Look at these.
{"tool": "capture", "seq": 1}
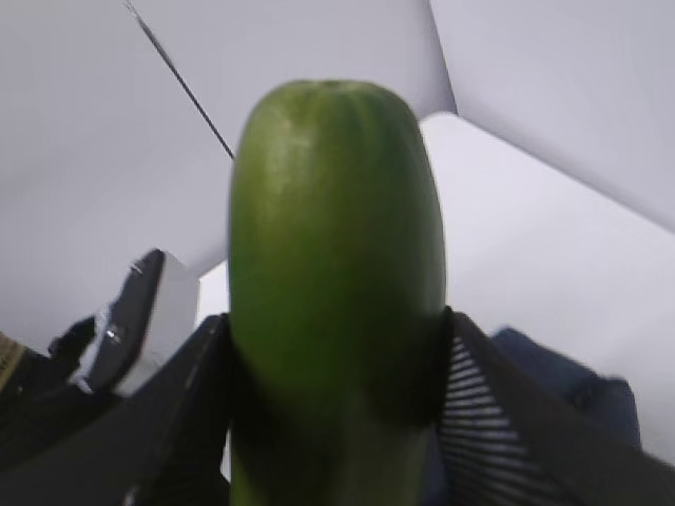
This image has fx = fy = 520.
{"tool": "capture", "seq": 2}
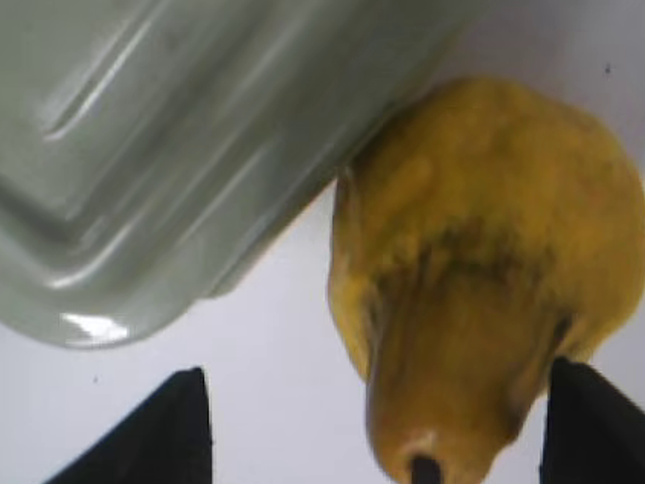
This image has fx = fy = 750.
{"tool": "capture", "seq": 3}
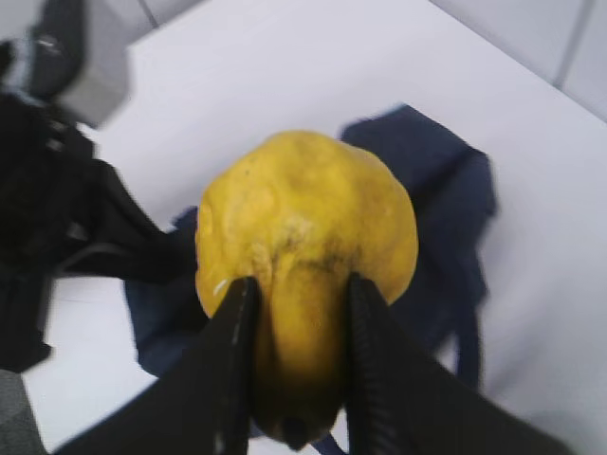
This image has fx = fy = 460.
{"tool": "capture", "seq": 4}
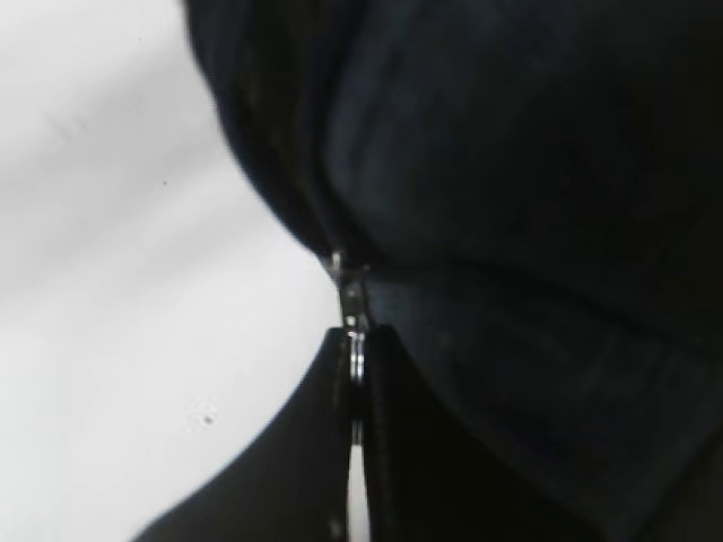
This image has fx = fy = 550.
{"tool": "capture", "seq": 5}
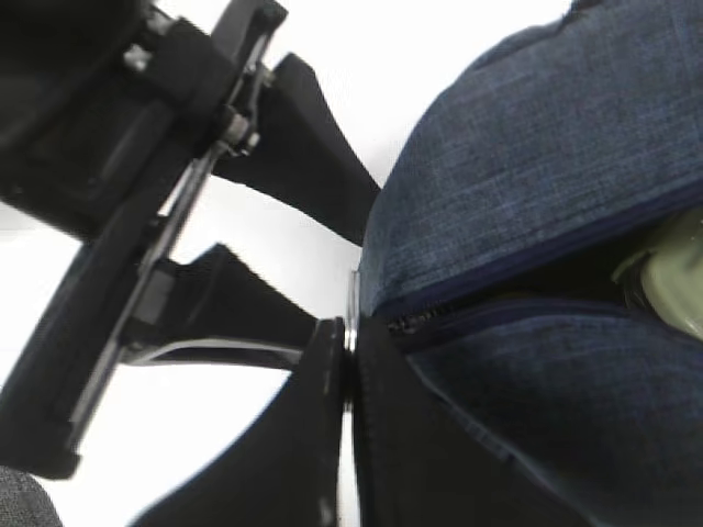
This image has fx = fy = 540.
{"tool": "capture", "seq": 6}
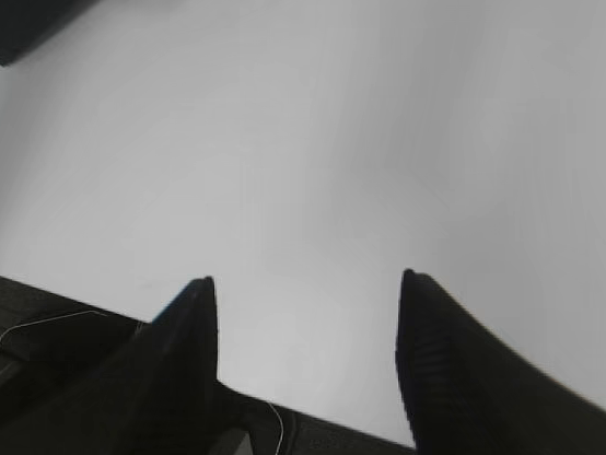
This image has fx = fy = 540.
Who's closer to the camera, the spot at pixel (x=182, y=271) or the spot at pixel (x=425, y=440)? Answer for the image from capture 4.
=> In the depth comparison of the spot at pixel (x=182, y=271) and the spot at pixel (x=425, y=440), the closer one is the spot at pixel (x=425, y=440).
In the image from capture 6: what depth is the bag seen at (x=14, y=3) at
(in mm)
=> The picture puts the bag seen at (x=14, y=3) at a depth of 350 mm.
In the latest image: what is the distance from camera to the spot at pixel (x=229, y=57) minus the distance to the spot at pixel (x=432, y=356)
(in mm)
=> From the viewpoint, the spot at pixel (x=229, y=57) is farther than the spot at pixel (x=432, y=356) by approximately 297 mm.
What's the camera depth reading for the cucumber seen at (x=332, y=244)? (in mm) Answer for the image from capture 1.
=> Seen from the camera, the cucumber seen at (x=332, y=244) lies at a depth of 89 mm.
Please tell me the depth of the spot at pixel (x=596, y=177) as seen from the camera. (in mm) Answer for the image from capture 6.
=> The distance from the camera to the spot at pixel (x=596, y=177) comes out to 367 mm.
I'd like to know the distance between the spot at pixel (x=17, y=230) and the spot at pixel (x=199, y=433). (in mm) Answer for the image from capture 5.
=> The 3D distance between the spot at pixel (x=17, y=230) and the spot at pixel (x=199, y=433) comes to 197 mm.
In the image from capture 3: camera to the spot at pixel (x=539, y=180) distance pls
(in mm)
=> The spot at pixel (x=539, y=180) appears at a camera distance of 460 mm.
